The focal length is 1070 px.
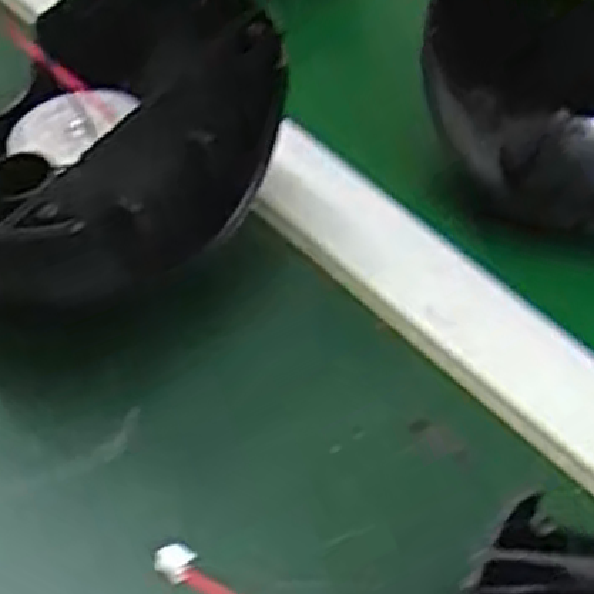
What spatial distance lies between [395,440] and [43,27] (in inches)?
7.19

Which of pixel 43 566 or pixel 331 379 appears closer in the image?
pixel 43 566

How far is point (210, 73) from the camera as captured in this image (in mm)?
332

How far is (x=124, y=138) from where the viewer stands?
31.5 centimetres

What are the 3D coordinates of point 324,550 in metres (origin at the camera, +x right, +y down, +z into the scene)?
(0.008, 0.077, 0.322)

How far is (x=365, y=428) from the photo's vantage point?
34.0 centimetres

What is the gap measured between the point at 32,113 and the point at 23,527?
0.135m

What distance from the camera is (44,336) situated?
0.324 m

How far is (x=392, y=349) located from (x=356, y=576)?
0.251ft

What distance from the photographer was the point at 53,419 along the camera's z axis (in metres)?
0.324

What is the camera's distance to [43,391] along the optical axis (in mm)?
325

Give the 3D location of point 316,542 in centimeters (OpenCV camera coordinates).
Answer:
(0.6, 7.4, 32.3)

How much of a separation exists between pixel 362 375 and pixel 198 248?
6.7 cm

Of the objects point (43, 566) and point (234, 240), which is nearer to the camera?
point (43, 566)

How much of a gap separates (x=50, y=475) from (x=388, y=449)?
0.105 m

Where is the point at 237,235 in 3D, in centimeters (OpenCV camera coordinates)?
(-1.9, -1.9, 34.5)

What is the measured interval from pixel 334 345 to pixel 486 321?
0.208 ft

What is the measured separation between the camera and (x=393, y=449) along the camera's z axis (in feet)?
1.112

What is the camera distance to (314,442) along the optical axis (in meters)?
0.335

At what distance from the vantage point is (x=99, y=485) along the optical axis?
0.319 meters
